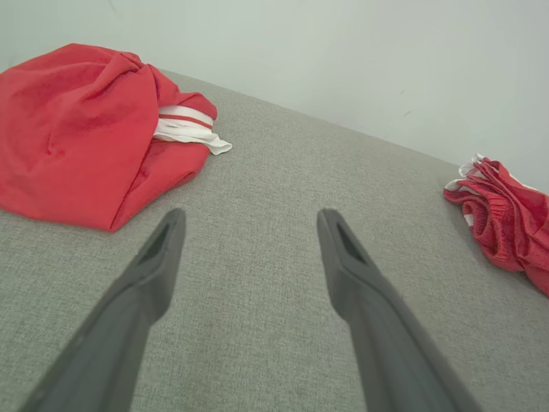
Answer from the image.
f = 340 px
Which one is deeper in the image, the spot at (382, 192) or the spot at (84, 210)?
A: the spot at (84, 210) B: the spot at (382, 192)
B
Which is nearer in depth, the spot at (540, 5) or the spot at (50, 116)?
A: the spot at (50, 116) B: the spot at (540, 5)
A
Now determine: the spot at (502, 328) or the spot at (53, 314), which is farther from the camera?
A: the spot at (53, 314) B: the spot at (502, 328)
B
